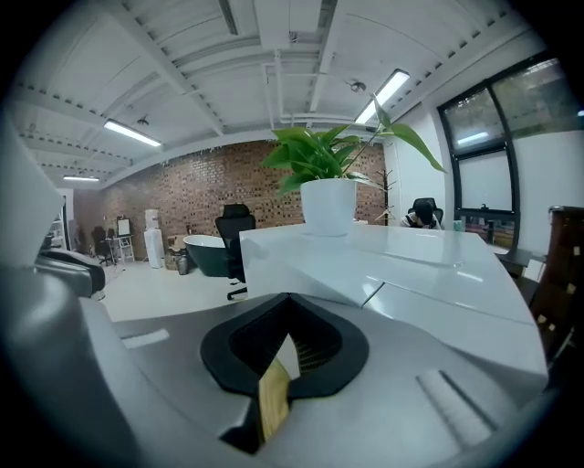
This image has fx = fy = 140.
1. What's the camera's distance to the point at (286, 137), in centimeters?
20.4 cm.
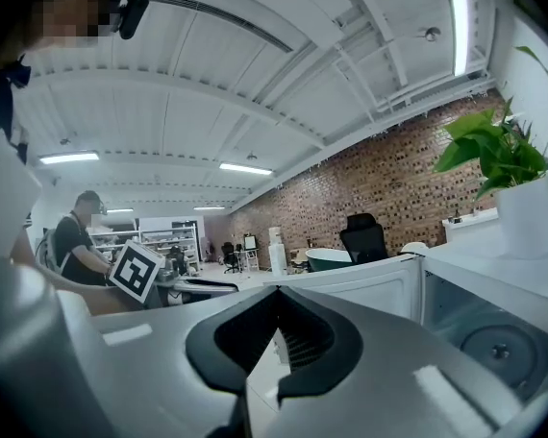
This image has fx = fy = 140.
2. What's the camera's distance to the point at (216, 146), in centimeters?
252.9 cm.
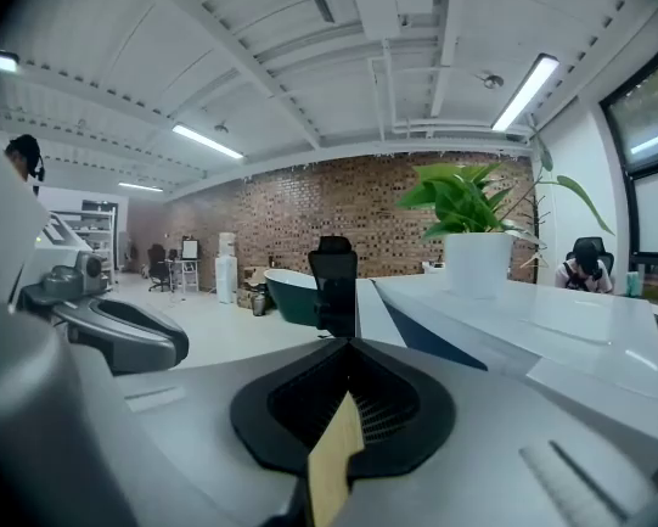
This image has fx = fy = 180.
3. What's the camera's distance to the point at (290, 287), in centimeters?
231.1 cm.
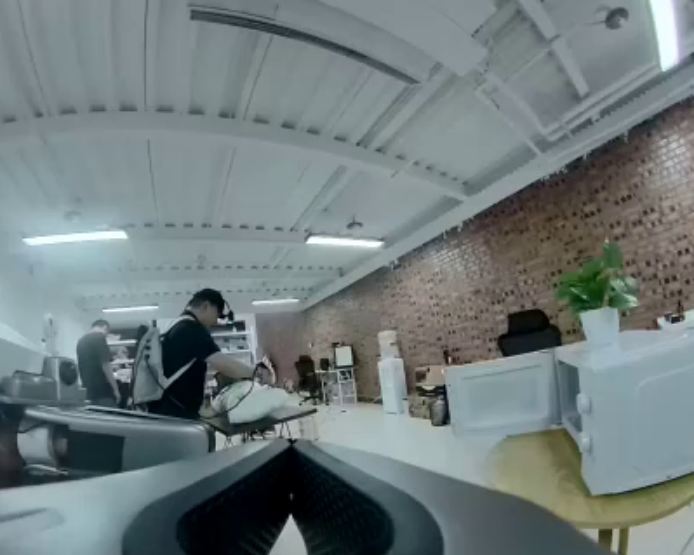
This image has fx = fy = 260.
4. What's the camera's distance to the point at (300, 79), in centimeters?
166.5 cm.
